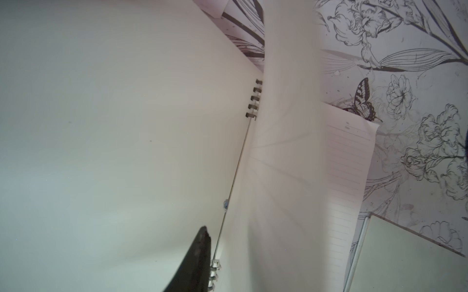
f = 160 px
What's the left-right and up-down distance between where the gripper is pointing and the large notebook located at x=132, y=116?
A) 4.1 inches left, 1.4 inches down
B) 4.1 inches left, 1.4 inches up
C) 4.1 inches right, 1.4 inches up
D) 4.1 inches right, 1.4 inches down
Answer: B
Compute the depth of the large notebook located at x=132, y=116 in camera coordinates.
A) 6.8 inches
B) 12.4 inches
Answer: A
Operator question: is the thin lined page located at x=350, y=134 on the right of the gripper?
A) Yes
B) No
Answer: A
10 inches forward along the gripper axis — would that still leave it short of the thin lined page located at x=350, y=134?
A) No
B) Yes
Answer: A
